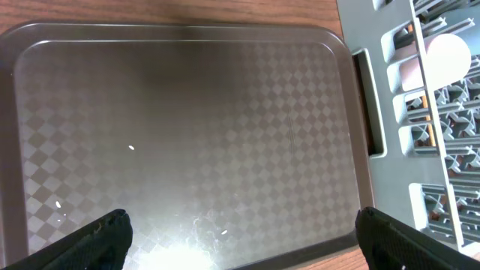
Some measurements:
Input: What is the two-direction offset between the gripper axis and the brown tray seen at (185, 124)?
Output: left 6.4cm; down 4.0cm
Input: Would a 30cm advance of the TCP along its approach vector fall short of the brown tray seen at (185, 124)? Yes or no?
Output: no
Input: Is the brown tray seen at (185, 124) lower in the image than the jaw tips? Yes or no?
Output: no
